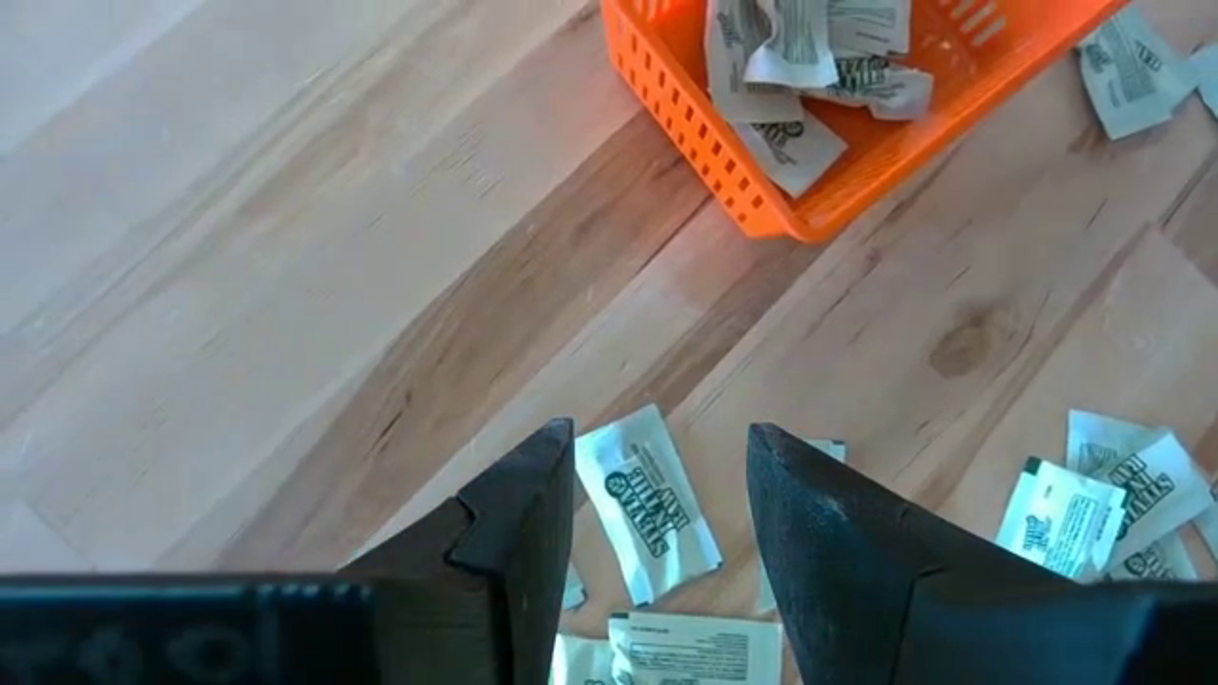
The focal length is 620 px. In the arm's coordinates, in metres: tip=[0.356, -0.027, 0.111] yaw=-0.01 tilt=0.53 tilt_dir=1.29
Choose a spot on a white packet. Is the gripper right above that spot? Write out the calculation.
White packet: pixel (628, 463)
Where the gripper would land: (595, 454)
Gap right in the picture ≈ 0.012 m
Gap up in the picture ≈ -0.004 m
Picture right, in the arm's axes = (cos(yaw), sin(yaw)) = (cos(-0.01), sin(-0.01)) = (1.000, -0.010)
Picture up, in the arm's axes = (-sin(yaw), cos(yaw)) = (0.010, 1.000)
Move = gap right * picture right + gap up * picture up = 0.012 * (1.000, -0.010) + (-0.004) * (0.010, 1.000) = (0.012, -0.004) m
Target = tip + move = (0.356, -0.027) + (0.012, -0.004) = (0.368, -0.031) m
Distance to move = sqrt(0.012^2 + (-0.004)^2) = 0.013 m
Lined up (within 0.02 m)? 0.013 < 0.02, so yes
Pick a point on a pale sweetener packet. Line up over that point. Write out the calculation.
Pale sweetener packet: pixel (1062, 516)
Where the gripper would land: (595, 454)
Gap right in the picture ≈ 0.176 m
Gap up in the picture ≈ -0.025 m
Picture right, in the arm's axes = (cos(yaw), sin(yaw)) = (cos(-0.01), sin(-0.01)) = (1.000, -0.010)
Picture up, in the arm's axes = (-sin(yaw), cos(yaw)) = (0.010, 1.000)
Move = gap right * picture right + gap up * picture up = 0.176 * (1.000, -0.010) + (-0.025) * (0.010, 1.000) = (0.176, -0.027) m
Target = tip + move = (0.356, -0.027) + (0.176, -0.027) = (0.532, -0.054) m
Distance to move = sqrt(0.176^2 + (-0.027)^2) = 0.178 m
Lined up to begin with (within 0.02 m)? 0.178 >= 0.02, so no
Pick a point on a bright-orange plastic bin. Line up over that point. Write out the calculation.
Bright-orange plastic bin: pixel (982, 40)
Where the gripper would land: (595, 454)
Gap right in the picture ≈ 0.151 m
Gap up in the picture ≈ 0.160 m
Picture right, in the arm's axes = (cos(yaw), sin(yaw)) = (cos(-0.01), sin(-0.01)) = (1.000, -0.010)
Picture up, in the arm's axes = (-sin(yaw), cos(yaw)) = (0.010, 1.000)
Move = gap right * picture right + gap up * picture up = 0.151 * (1.000, -0.010) + 0.160 * (0.010, 1.000) = (0.153, 0.158) m
Target = tip + move = (0.356, -0.027) + (0.153, 0.158) = (0.509, 0.131) m
Distance to move = sqrt(0.153^2 + 0.158^2) = 0.220 m
Lined up to begin with (within 0.02 m)? 0.220 >= 0.02, so no
